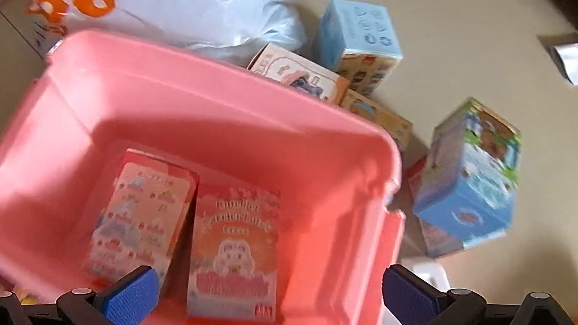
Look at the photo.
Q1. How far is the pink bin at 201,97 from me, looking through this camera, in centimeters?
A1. 27.3 cm

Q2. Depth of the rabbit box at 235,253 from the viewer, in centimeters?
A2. 28.3 cm

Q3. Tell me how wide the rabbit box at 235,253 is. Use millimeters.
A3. 68 mm

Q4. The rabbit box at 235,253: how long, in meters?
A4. 0.111 m

